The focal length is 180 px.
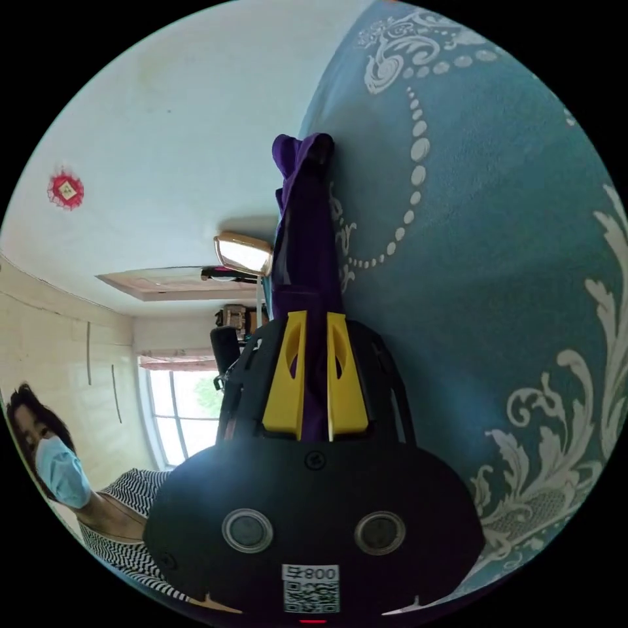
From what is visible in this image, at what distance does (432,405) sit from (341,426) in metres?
0.075

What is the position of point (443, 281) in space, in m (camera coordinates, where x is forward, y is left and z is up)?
(0.091, -0.073, 0.022)

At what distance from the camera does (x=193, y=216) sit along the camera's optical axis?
713mm

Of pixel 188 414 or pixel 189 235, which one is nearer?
pixel 189 235

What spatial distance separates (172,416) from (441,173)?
4.610 metres

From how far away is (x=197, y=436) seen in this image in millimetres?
2853

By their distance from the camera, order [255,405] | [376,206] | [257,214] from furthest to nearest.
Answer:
[257,214] > [376,206] > [255,405]

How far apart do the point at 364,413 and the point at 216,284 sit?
2191mm

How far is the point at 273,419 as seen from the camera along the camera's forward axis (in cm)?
6.1

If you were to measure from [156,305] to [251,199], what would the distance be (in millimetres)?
2694

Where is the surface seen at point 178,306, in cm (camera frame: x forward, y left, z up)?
(234.7, 213.6, 19.4)

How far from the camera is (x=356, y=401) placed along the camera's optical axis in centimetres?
6.8

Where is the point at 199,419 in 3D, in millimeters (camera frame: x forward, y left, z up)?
(2947, 2400, -2041)

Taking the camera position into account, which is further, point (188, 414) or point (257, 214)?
point (188, 414)

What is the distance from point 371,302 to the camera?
16.8cm

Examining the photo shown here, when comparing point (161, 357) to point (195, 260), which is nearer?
point (195, 260)

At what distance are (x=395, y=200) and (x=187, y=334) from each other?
373.2 cm

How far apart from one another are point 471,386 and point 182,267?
1.708 meters

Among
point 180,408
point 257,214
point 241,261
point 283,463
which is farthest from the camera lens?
point 180,408

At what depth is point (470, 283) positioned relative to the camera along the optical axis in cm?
7.4

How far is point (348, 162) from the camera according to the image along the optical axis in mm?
184

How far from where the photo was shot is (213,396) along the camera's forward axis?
3.107m

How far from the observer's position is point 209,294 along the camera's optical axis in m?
2.143
